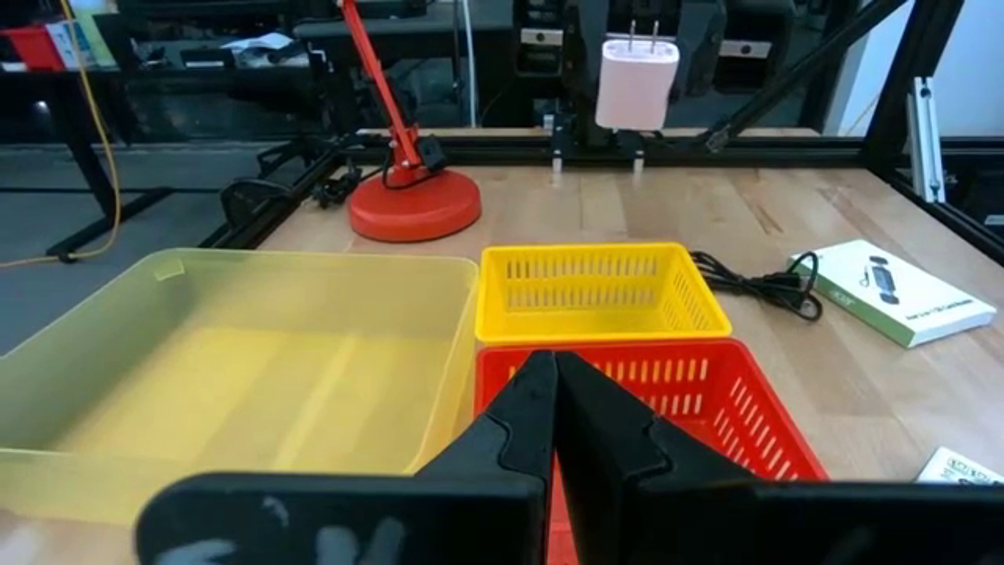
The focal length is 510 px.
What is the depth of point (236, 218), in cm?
57.5
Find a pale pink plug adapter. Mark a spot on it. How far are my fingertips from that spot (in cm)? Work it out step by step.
Where the fingertips would meet: at (554, 378), depth ≈ 11.0 cm
Pale pink plug adapter: at (639, 65), depth ≈ 28.4 cm
Forward = object depth - fingertip depth = 28.4 - 11.0 = 17.4 cm
Right of the fingertips ≈ 6.4 cm
Down from the fingertips ≈ -14.5 cm
Straight-line distance = √(forward² + right² + down²) = √(17.4² + 6.4² + (-14.5)²) = 23.5 cm
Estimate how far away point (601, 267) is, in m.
0.385
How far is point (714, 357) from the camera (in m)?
0.291
